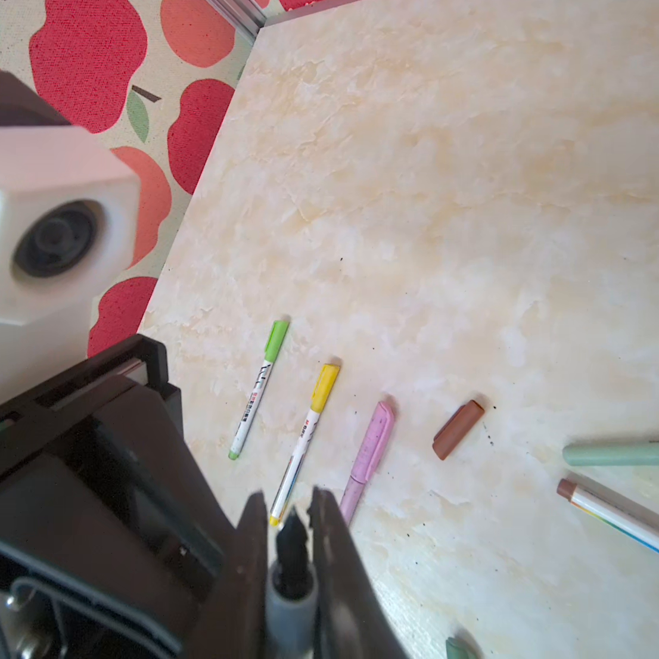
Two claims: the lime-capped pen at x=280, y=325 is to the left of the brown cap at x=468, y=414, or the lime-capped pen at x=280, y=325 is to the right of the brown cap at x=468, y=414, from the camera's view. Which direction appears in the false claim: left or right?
right
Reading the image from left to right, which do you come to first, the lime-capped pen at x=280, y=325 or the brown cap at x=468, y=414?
the lime-capped pen
